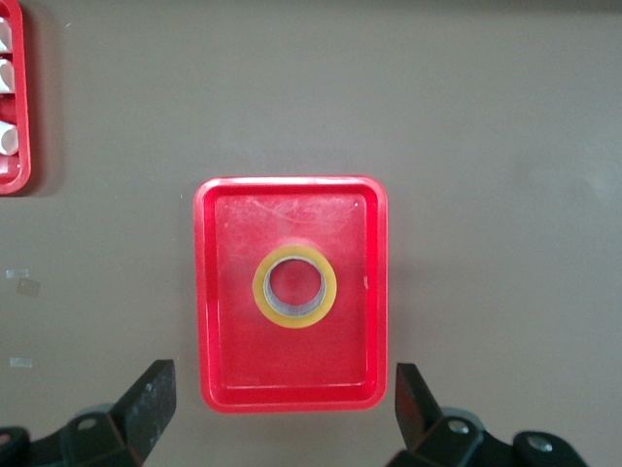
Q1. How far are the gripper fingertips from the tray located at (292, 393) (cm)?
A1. 42.2

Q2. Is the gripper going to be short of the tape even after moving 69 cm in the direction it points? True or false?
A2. false

